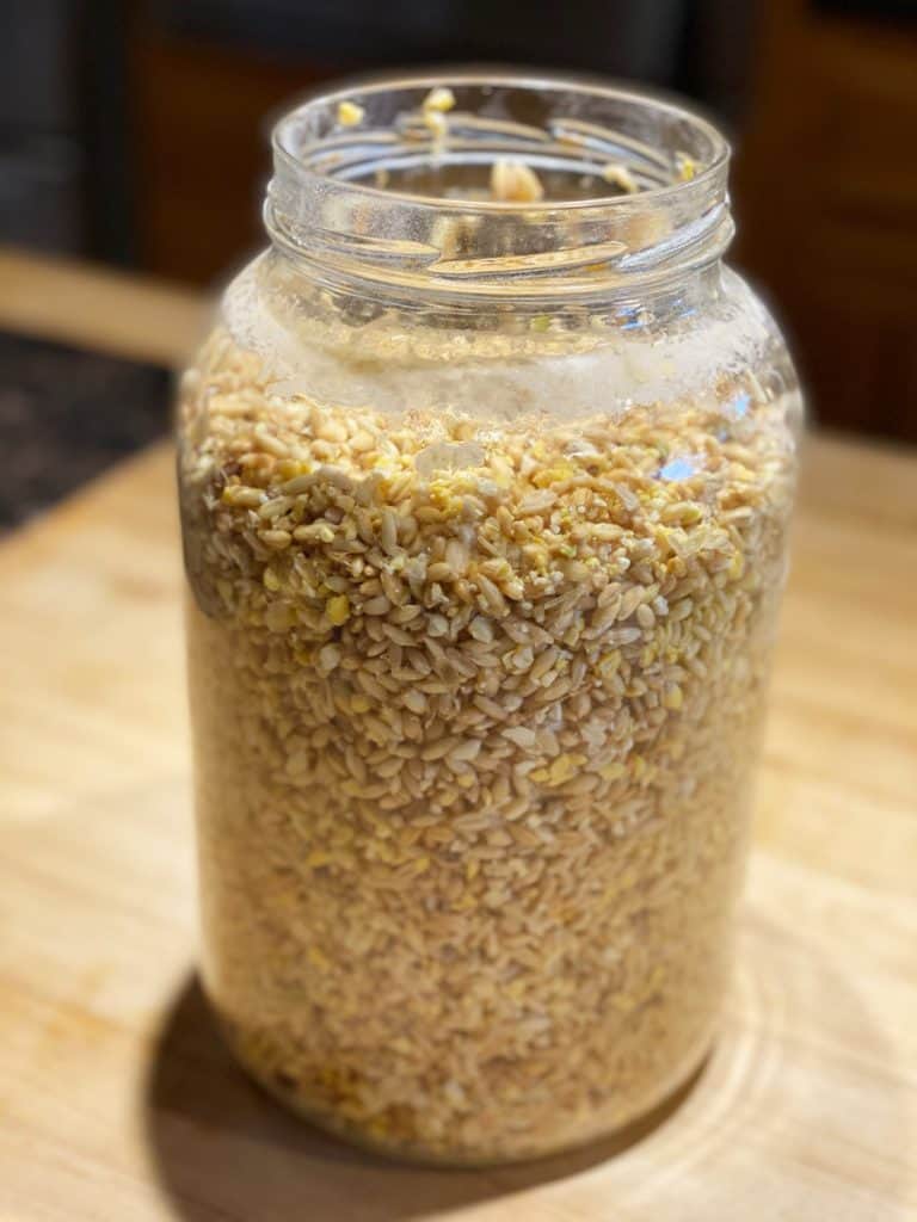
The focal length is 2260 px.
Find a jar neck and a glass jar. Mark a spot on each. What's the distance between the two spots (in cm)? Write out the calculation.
Jar neck: pixel (477, 242), depth ≈ 46.5 cm
Glass jar: pixel (480, 609), depth ≈ 46.5 cm
Offset across the image ≈ 7.5 cm
Depth offset = 46.5 - 46.5 = 0.0 cm
Straight-line distance = sqrt(offset across the image^2 + depth offset^2) = sqrt(7.5^2 + 0.0^2) = 7.5 cm
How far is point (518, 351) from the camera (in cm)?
47.7
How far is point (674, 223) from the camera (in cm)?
47.5
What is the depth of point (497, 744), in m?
0.479
